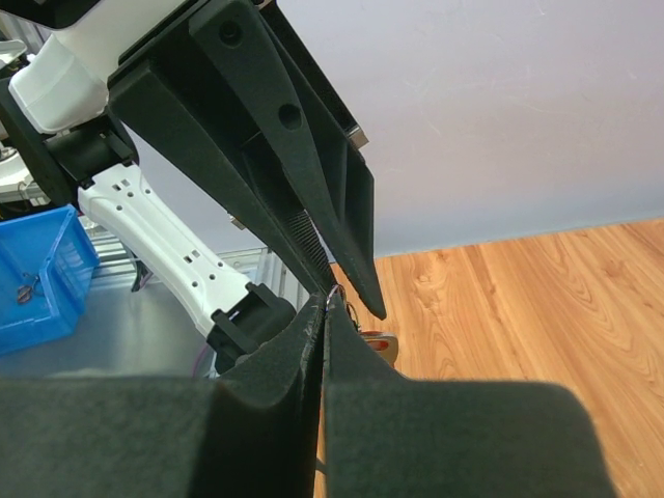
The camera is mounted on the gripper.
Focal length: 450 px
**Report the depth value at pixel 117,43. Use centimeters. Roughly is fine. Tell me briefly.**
The distance from the camera to pixel 117,43 is 15cm.

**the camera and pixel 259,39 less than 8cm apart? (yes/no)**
no

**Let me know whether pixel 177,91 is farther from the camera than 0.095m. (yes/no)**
yes

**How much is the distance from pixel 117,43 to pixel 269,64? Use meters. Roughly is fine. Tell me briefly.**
From pixel 117,43 to pixel 269,64 it is 0.05m.

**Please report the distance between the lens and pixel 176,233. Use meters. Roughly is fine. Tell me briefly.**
In this image, the depth of pixel 176,233 is roughly 0.46m.

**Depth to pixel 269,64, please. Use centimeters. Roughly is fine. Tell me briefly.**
The estimated depth of pixel 269,64 from the camera is 15cm.

